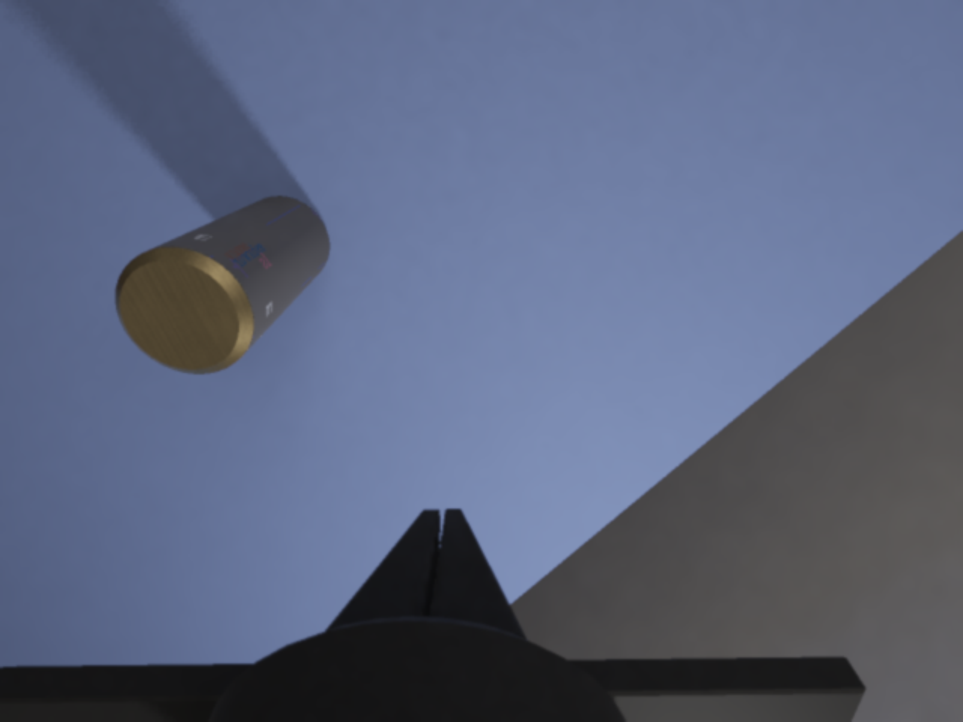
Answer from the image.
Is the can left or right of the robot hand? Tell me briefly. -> I'd say left.
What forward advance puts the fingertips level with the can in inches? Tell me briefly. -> Close to 3.9 inches.
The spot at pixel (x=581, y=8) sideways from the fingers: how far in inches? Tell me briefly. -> Close to 2.4 inches to the right.
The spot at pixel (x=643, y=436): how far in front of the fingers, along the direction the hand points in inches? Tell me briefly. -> 9.1 inches along the approach axis.
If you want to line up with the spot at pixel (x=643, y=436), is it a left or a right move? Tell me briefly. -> Going by the photo, right.
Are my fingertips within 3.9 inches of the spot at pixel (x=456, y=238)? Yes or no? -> No.
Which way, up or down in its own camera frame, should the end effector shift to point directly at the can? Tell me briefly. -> Go up to aim at the can.
